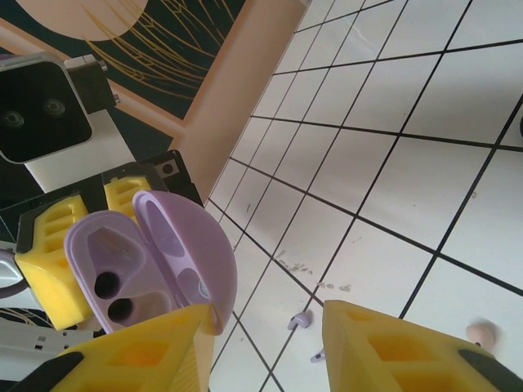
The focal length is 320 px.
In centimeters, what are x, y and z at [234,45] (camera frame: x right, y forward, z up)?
(-5.8, 70.9, 33.8)

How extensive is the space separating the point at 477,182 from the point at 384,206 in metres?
0.086

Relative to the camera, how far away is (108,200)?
0.139 metres

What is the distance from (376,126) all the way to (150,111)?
1.582 feet

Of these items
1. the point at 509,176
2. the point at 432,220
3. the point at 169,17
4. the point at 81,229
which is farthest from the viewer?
the point at 169,17

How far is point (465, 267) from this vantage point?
9.68 inches

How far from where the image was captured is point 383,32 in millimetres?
442

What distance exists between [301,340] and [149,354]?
306 mm

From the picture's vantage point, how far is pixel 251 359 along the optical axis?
1.301ft

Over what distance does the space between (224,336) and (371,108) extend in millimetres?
370

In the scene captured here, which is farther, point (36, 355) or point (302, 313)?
point (36, 355)

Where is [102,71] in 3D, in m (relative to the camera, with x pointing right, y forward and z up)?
(-0.081, 0.164, 0.066)

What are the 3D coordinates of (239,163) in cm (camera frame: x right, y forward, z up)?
(-4.5, 65.3, 7.4)

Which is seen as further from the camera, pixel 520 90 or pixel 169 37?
pixel 169 37

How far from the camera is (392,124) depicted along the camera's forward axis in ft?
1.192

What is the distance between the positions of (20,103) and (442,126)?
33.1 centimetres

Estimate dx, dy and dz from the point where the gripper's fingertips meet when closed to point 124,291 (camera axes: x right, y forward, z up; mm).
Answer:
(-45, 8, 5)

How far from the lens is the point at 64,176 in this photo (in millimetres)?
175

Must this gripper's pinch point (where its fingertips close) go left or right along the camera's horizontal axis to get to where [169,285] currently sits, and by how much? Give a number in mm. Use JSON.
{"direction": "left", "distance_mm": 33}

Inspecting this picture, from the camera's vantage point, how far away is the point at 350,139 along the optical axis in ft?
1.348

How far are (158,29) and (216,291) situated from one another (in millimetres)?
684

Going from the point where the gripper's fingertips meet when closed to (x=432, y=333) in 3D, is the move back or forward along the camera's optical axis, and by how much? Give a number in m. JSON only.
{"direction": "back", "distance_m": 0.023}

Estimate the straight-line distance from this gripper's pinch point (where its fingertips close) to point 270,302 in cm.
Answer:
33.1

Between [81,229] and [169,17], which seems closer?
[81,229]

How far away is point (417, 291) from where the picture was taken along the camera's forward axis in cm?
26.8

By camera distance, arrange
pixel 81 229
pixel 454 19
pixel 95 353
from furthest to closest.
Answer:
1. pixel 454 19
2. pixel 81 229
3. pixel 95 353

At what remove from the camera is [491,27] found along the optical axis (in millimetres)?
310
